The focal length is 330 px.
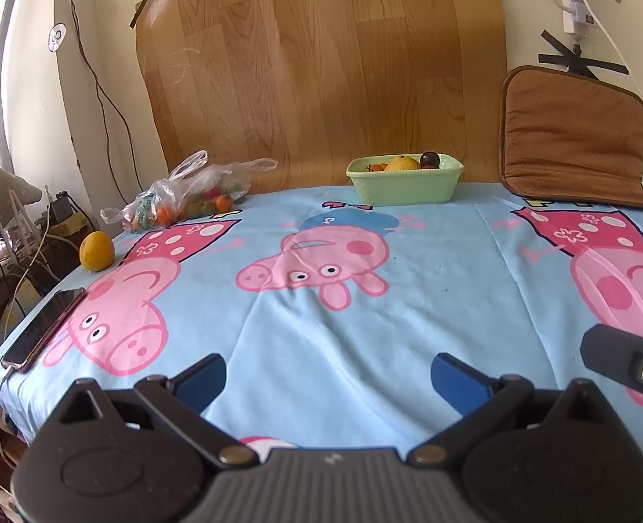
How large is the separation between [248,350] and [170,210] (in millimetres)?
391

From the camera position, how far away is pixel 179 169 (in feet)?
1.885

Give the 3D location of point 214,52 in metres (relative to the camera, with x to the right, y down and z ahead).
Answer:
(-0.215, -0.421, 0.534)

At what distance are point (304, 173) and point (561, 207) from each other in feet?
1.509

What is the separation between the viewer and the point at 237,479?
0.047 m

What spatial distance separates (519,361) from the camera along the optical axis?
0.175m

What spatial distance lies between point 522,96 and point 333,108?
347 mm

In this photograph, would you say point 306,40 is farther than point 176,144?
No

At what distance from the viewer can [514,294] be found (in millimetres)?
231

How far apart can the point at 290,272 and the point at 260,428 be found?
0.548 ft

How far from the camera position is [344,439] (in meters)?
0.159

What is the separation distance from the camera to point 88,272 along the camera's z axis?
431 millimetres

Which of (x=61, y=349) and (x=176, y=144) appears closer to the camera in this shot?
(x=61, y=349)

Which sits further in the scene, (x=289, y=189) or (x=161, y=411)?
(x=289, y=189)

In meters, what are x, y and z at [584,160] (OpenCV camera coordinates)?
(0.495, -0.202, 0.452)

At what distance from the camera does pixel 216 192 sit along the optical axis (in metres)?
0.549

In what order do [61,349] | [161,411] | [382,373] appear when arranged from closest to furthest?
[161,411] < [382,373] < [61,349]

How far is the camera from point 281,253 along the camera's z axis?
35.5 cm

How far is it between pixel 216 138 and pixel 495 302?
2.038 ft

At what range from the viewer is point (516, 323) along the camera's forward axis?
20.4cm

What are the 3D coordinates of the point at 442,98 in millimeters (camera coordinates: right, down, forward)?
(210, -291, 500)

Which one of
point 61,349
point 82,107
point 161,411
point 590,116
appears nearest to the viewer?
point 161,411

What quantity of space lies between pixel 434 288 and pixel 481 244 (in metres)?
0.096
